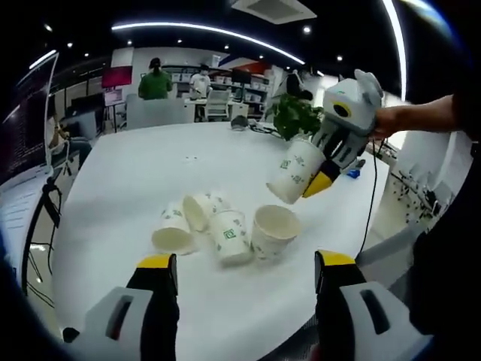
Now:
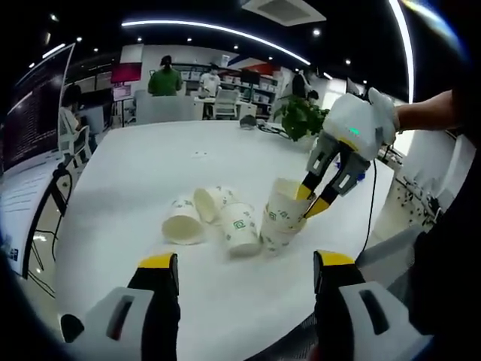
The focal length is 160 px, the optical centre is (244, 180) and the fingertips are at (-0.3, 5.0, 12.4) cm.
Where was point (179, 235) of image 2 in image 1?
[170, 245]
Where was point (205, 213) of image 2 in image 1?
[195, 222]
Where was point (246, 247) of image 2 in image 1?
[237, 257]
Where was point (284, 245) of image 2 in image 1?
[275, 254]
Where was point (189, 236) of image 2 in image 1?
[180, 246]
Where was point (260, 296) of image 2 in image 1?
[254, 305]
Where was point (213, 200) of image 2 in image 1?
[201, 208]
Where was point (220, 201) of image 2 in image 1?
[210, 210]
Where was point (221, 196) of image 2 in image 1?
[210, 204]
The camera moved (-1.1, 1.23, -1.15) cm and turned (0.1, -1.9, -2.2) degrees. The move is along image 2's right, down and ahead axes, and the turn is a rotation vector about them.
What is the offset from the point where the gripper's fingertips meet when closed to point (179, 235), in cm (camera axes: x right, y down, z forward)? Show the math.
Same point in image 1: (170, 245)
Lens distortion: too large to triangulate
Depth ≈ 25.6 cm
Right of the camera ≈ -11.5 cm
Down from the camera ≈ 9.7 cm
Offset = (right, down, depth) - fingertips = (-11.5, 9.7, 25.6) - (-0.3, 5.0, 12.4) = (-11.2, 4.7, 13.2) cm
Between the fingers? no
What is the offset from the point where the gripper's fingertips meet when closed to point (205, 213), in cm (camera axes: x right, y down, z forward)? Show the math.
Same point in image 1: (195, 222)
Lens distortion: small
Corrected for the turn = (195, 222) rotated by (-0.1, 1.9, 2.2) degrees = (199, 220)
Parallax in y = 220 - 213 = 7 px, too small to triangulate
Depth ≈ 32.2 cm
Right of the camera ≈ -8.1 cm
Down from the camera ≈ 6.9 cm
Offset = (right, down, depth) - fingertips = (-8.1, 6.9, 32.2) - (-0.3, 5.0, 12.4) = (-7.8, 1.9, 19.8) cm
Between the fingers? no
